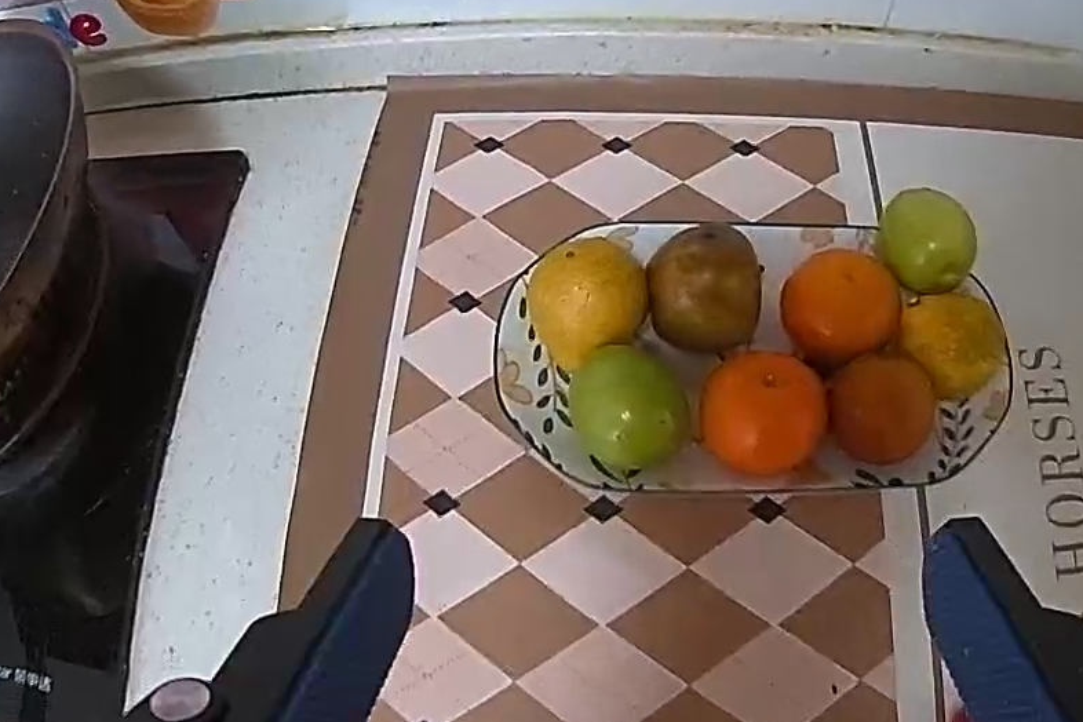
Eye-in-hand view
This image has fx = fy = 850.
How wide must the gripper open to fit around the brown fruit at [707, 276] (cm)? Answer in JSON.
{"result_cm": 5.5}
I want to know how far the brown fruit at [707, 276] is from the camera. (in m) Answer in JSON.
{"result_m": 0.408}
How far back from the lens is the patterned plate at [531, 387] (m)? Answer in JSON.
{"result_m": 0.428}
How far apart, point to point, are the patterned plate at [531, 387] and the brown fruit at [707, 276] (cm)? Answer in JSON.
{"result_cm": 10.7}
